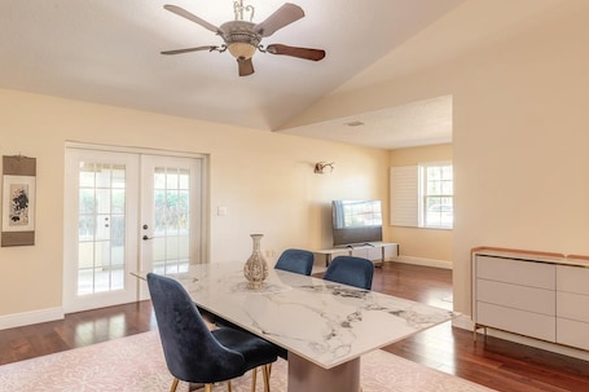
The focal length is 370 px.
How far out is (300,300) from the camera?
6.95 feet

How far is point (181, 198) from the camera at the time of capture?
16.8ft

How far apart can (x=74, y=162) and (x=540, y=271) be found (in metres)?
4.80

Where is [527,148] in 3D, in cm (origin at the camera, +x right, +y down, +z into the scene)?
(210, -43, 337)

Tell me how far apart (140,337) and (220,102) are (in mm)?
2848

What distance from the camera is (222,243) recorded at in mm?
5272

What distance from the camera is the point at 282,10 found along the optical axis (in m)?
2.07

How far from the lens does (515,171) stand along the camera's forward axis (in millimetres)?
3443

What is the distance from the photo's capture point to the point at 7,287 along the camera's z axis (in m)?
3.71

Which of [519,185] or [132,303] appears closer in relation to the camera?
[519,185]

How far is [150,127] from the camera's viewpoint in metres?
4.66

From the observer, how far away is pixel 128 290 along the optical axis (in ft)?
15.3

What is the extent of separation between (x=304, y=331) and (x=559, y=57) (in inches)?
126

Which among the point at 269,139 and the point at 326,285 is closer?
the point at 326,285

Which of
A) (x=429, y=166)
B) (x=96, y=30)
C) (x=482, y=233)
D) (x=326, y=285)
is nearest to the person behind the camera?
(x=326, y=285)

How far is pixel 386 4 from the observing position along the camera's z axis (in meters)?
3.21

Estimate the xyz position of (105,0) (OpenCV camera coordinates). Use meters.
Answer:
(-1.42, -1.47, 2.78)

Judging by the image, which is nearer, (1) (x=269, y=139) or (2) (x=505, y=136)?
(2) (x=505, y=136)

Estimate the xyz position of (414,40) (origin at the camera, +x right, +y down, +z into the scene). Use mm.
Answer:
(1204, -1557, 3733)

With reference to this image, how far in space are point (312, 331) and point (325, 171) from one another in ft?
17.0

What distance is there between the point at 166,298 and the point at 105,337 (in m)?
2.25

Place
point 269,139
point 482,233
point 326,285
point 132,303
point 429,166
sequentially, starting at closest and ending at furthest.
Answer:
point 326,285, point 482,233, point 132,303, point 269,139, point 429,166

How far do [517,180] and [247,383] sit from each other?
9.53 feet
